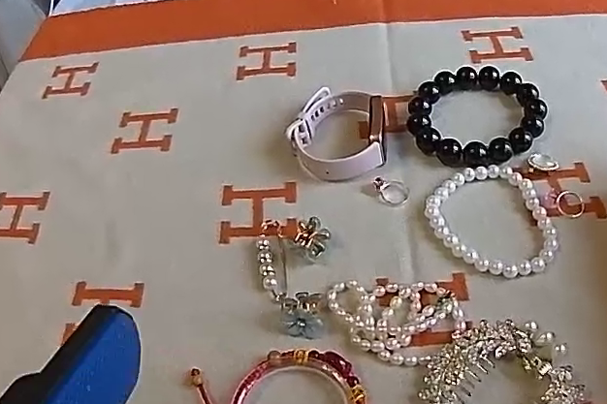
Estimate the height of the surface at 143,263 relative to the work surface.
0.0 cm
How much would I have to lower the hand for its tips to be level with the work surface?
14.5 cm
